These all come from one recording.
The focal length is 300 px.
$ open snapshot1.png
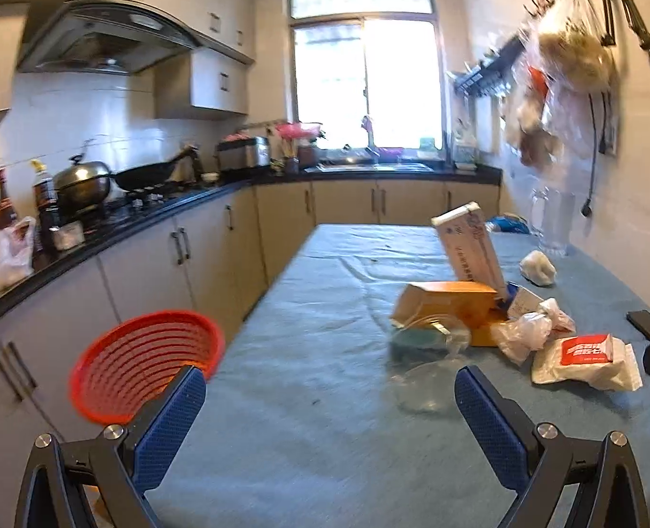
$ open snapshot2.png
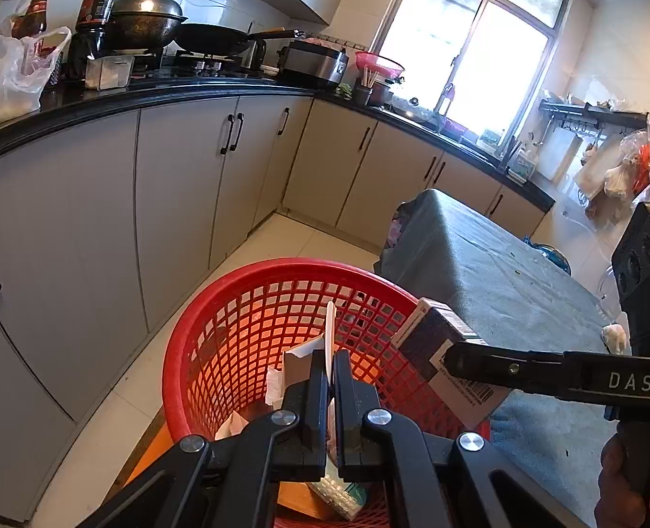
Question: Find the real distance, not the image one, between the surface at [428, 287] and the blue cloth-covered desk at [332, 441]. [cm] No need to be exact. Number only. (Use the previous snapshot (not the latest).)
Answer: 15

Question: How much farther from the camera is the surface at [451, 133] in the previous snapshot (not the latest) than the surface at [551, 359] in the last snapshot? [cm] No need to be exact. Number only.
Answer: 169

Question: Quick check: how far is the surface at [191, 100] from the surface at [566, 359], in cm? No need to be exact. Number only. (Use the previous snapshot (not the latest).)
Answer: 180

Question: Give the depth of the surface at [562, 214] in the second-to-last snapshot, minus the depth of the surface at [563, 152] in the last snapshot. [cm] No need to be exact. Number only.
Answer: -70

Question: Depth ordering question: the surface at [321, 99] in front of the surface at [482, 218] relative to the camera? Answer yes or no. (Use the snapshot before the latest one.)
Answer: no

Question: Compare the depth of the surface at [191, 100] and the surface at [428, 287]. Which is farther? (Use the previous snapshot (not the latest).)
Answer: surface at [191, 100]

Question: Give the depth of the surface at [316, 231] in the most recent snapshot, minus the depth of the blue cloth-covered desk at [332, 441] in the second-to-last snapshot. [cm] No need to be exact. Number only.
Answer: 156

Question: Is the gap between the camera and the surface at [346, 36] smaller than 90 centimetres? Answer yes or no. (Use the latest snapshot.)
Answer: no

